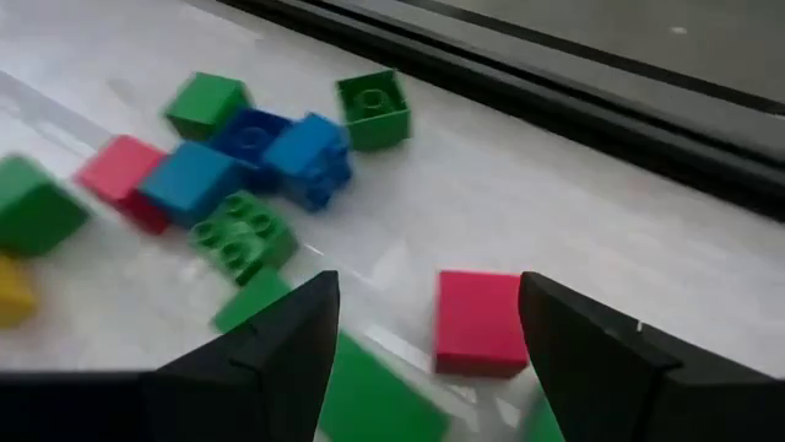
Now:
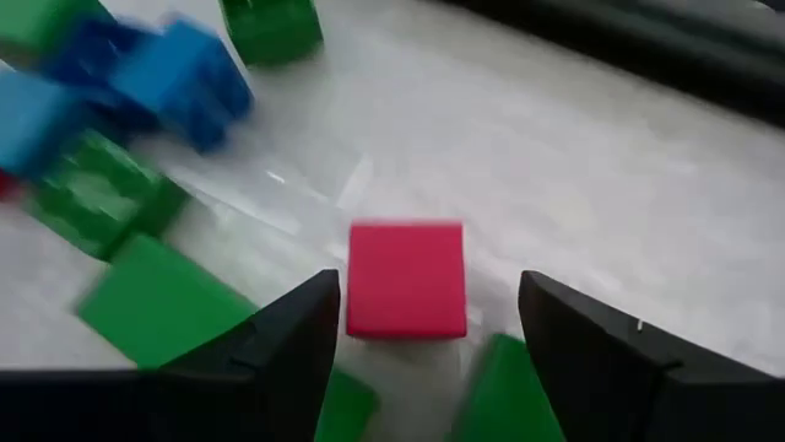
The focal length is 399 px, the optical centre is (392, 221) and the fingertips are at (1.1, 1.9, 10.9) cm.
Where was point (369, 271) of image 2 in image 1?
[452, 308]
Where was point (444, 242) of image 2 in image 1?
[506, 288]
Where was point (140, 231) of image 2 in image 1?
[268, 265]
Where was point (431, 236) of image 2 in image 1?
[496, 282]
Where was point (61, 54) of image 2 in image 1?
[225, 135]
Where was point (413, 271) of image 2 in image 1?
[485, 309]
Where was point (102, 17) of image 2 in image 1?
[255, 109]
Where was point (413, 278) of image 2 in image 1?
[485, 315]
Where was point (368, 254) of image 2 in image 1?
[451, 294]
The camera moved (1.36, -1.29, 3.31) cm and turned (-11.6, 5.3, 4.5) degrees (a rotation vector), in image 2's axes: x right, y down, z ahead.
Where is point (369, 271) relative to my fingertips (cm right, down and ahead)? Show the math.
Match in image 1: (452, 308)
Lens distortion: small
Without the rotation = (452, 308) rotated by (11.6, -5.3, -4.5) degrees = (417, 222)
Disparity in y = 222 − 271 = -49 px
Pixels from centre = 222 − 221 = 1 px
Depth = (focal length × move down − pixels from centre × move ahead) ÷ disparity = (399 × (-1.29) − 1 × 3.31) ÷ (-49) = (-514.71 − 3.31) ÷ (-49) = -518.02 ÷ (-49) = 10.6 cm
Right of the camera = (x − centre x) × depth ÷ focal length = (369 − 392) × 10.6 ÷ 399 = -0.6 cm
Down from the camera = (y − centre y) × depth ÷ focal length = (271 − 221) × 10.6 ÷ 399 = 1.3 cm
Offset = (right, down, depth) − fingertips = (-0.6, 1.3, 10.6) − (1.1, 1.9, 10.9) = (-1.7, -0.6, -0.3) cm
Between the fingers? yes
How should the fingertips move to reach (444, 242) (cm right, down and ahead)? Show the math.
Match in image 1: (506, 288)
Lens distortion: small
Without the rotation = (506, 288) rotated by (11.6, -5.3, -4.5) degrees = (467, 199)
Disparity in y = 199 − 242 = -43 px
Pixels from centre = 199 − 221 = -22 px
Depth = (focal length × move down − pixels from centre × move ahead) ÷ disparity = (399 × (-1.29) − (-22) × 3.31) ÷ (-43) = (-514.71 − (-72.82)) ÷ (-43) = -441.89 ÷ (-43) = 10.3 cm
Right of the camera = (x − centre x) × depth ÷ focal length = (444 − 392) × 10.3 ÷ 399 = 1.3 cm
Down from the camera = (y − centre y) × depth ÷ focal length = (242 − 221) × 10.3 ÷ 399 = 0.5 cm
Offset = (right, down, depth) − fingertips = (1.3, 0.5, 10.3) − (1.1, 1.9, 10.9) = (0.2, -1.4, -0.6) cm
Between the fingers? maybe
